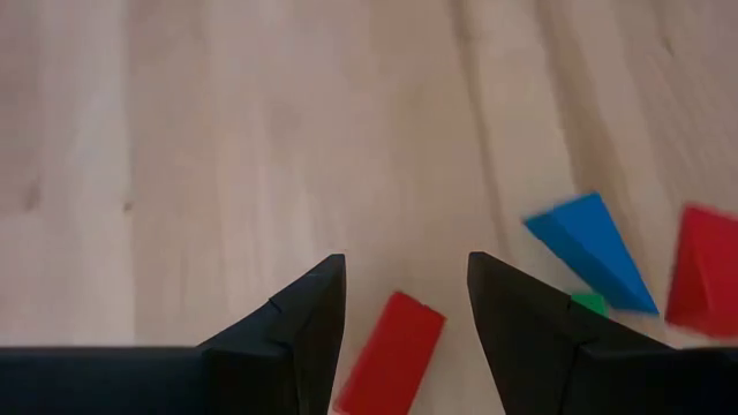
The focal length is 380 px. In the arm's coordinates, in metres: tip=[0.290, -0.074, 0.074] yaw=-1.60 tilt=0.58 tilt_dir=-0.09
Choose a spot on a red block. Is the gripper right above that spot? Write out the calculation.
Red block: pixel (392, 353)
Where the gripper would land: (386, 285)
Gap right in the picture ≈ 0.000 m
Gap up in the picture ≈ -0.029 m
Picture right, in the arm's axes = (cos(yaw), sin(yaw)) = (cos(-1.60), sin(-1.60)) = (-0.029, -1.000)
Picture up, in the arm's axes = (-sin(yaw), cos(yaw)) = (1.000, -0.029)
Move = gap right × picture right + gap up × picture up = 0.000 × (-0.029, -1.000) + (-0.029) × (1.000, -0.029) = (-0.029, 0.001) m
New position = tip + move = (0.290, -0.074) + (-0.029, 0.001) = (0.261, -0.073) m
Distance to move = √((-0.029)² + 0.001²) = 0.029 m
Lined up (within 0.02 m)? 0.029 ≥ 0.02, so no
